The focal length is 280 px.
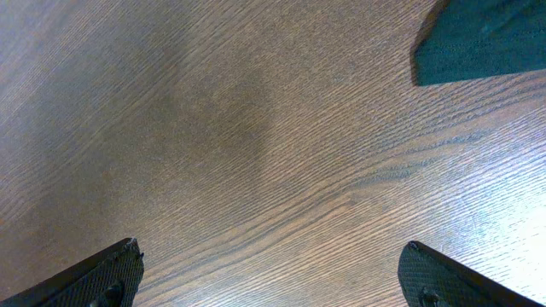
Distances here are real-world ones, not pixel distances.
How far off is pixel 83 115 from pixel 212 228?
0.193m

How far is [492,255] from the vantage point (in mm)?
186

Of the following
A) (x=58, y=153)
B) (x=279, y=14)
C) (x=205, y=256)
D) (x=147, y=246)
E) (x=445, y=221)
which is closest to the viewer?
(x=445, y=221)

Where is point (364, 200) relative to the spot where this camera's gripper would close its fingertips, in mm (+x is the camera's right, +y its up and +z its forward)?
(72, -2, 116)

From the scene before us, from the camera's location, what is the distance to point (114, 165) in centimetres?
28.9

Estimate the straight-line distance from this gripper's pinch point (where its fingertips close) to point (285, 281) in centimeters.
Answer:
15.8

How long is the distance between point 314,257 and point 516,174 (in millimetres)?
152

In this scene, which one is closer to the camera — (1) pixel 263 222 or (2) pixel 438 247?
(2) pixel 438 247

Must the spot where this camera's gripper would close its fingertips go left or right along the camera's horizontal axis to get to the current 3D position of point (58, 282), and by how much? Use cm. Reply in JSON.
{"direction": "left", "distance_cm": 4.8}

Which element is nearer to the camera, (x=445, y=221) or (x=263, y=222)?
(x=445, y=221)

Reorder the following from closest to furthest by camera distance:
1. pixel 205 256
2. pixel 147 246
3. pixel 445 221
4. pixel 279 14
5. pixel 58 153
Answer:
pixel 445 221 → pixel 279 14 → pixel 205 256 → pixel 147 246 → pixel 58 153

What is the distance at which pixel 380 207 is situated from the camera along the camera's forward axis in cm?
20.8

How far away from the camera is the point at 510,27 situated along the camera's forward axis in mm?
176

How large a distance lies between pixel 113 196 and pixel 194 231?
103 mm

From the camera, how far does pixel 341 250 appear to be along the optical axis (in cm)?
21.8

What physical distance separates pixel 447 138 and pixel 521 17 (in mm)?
85

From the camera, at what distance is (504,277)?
0.185 metres

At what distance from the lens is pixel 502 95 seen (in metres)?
0.182

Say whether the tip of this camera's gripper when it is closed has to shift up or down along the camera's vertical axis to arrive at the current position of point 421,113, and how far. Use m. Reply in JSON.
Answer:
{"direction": "up", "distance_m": 0.063}

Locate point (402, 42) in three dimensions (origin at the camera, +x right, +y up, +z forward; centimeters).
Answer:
(9.6, 8.0, 20.0)

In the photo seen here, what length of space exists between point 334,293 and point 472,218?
11.5 cm

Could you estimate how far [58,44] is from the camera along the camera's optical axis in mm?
309

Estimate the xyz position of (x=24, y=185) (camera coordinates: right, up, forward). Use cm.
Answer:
(-30.2, -4.1, 33.6)

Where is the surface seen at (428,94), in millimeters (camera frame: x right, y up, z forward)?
(112, 41, 195)

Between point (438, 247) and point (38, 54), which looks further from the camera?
point (38, 54)

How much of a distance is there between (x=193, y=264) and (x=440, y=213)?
0.215 m

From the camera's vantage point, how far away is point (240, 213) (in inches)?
9.62
